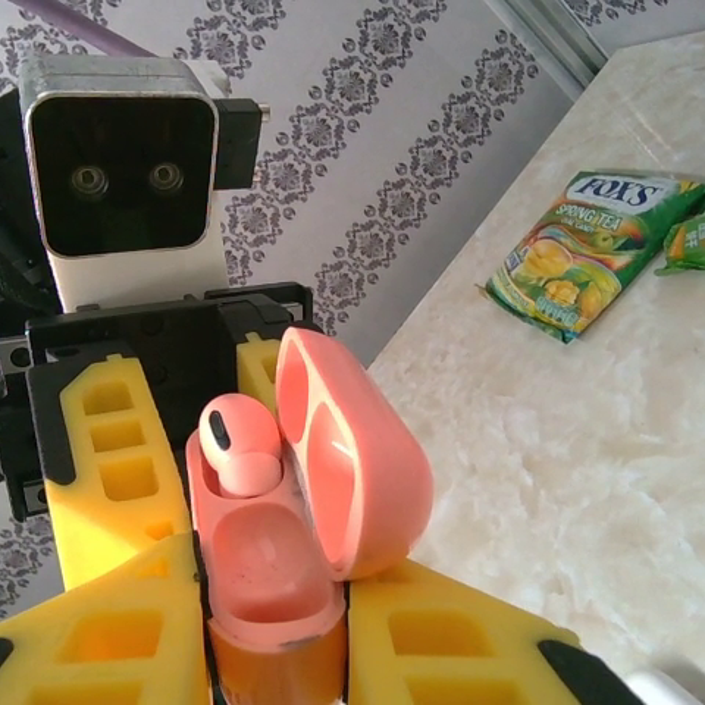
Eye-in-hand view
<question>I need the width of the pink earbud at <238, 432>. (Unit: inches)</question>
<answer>I'd estimate 0.6 inches.</answer>
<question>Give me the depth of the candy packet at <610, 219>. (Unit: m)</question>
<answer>The depth is 0.452 metres.</answer>
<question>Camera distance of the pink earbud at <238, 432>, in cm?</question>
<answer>Approximately 10.5 centimetres.</answer>
